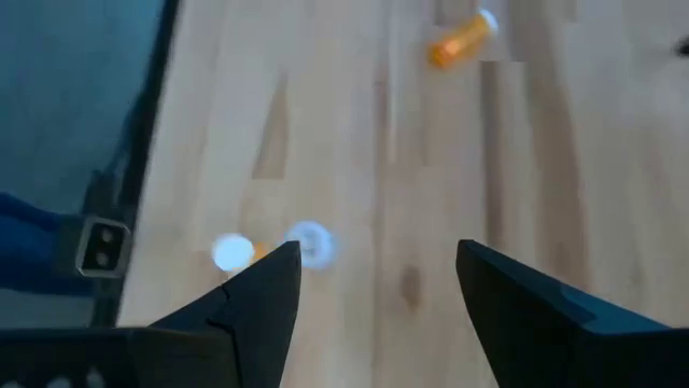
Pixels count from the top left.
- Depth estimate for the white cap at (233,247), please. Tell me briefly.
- Roughly 24.4 centimetres from the viewpoint.
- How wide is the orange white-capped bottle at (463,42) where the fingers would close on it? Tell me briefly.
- 3.1 centimetres
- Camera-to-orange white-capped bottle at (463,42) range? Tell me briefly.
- 33.4 centimetres from the camera.
